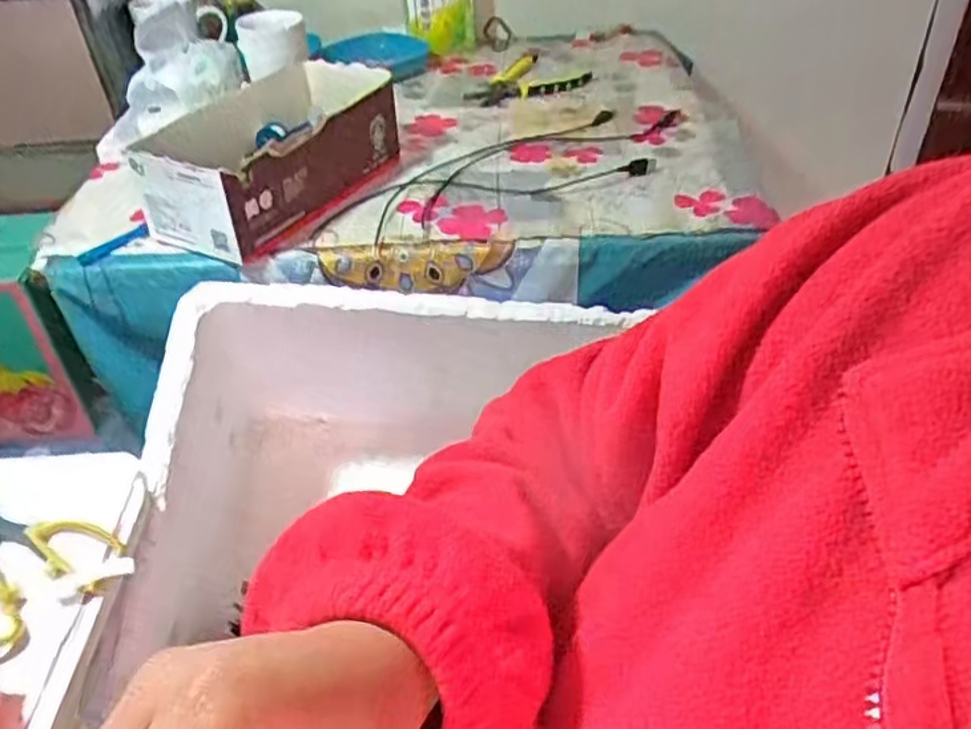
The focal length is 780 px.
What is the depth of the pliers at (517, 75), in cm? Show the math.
Edge pixels: (463, 97), (592, 73)
True span across the view ~ 17.3 cm
Span in pixels = sqrt((592 - 463)**2 + (97 - 73)**2) = 131 px
Depth = focal length * true span / span in pixels = 780 * 17.3 / 131 = 103.0 cm
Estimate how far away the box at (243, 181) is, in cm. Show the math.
Edge pixels: (146, 223), (395, 98)
True span across the view ~ 28.2 cm
Span in pixels = sqrt((395 - 146)**2 + (223 - 98)**2) = 279 px
Depth = focal length * true span / span in pixels = 780 * 28.2 / 279 = 78.8 cm
